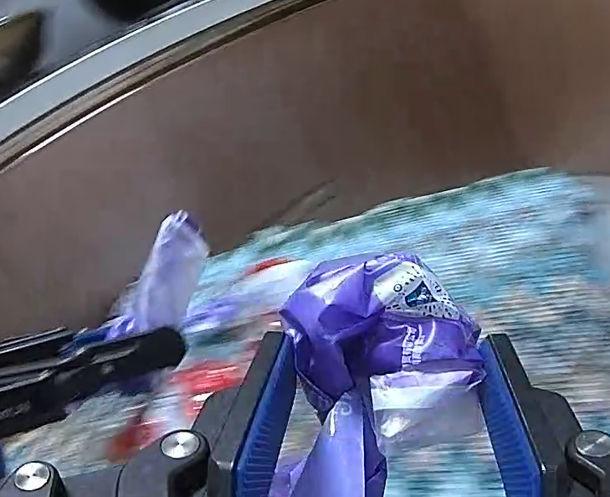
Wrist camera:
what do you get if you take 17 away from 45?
45 minus 17 is 28.
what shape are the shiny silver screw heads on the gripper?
they're round.
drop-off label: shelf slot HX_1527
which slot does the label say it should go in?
slot HX_1527
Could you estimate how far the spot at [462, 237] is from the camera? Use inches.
approx. 19.0 in
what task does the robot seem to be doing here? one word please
tidying
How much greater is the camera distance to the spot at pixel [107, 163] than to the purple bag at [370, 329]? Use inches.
approx. 23.7 in
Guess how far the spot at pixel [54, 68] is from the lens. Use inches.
approx. 45.4 in
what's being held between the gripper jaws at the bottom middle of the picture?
it's a crumpled purple plastic wrapper with some white printing on it.
